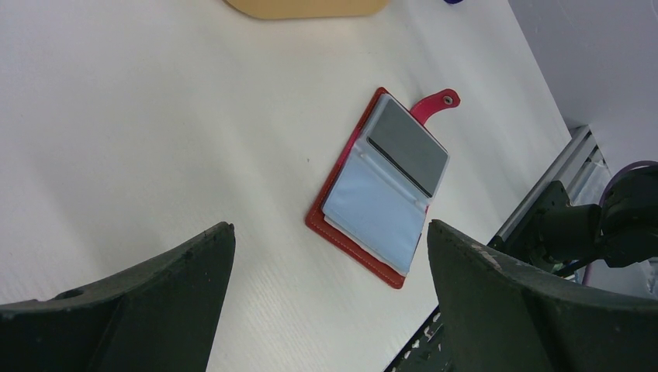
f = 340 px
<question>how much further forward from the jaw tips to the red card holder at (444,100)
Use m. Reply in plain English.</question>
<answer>I'd say 0.191 m.</answer>
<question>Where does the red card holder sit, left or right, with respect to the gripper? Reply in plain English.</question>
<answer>Easy: right.</answer>
